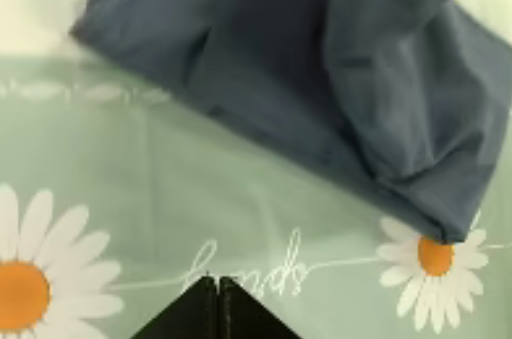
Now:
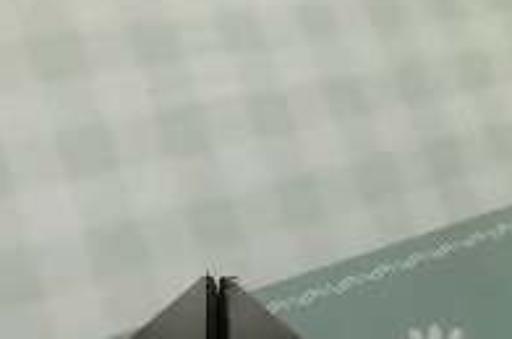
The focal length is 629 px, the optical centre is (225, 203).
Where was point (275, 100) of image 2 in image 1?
out of view
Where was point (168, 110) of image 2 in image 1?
out of view
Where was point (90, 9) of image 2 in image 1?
out of view
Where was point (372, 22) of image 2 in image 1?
out of view
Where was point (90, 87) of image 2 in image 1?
out of view
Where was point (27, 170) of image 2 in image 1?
out of view
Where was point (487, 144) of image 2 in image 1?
out of view
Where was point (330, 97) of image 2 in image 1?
out of view
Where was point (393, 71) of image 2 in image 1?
out of view
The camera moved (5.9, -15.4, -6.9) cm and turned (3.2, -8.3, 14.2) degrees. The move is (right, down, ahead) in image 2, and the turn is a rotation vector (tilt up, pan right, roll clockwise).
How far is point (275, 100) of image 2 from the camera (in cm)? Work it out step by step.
Same point in image 1: out of view, so can't triangulate
Depth ≈ 52.0 cm
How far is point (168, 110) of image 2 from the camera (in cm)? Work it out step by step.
Same point in image 1: out of view, so can't triangulate
Depth ≈ 48.8 cm
